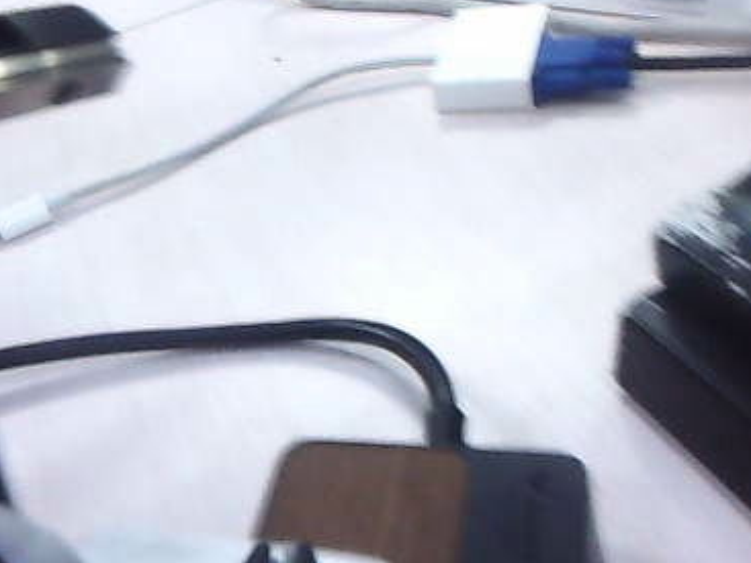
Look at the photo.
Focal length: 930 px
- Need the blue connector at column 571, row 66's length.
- 1.4 inches.
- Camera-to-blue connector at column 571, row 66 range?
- 14.0 inches.
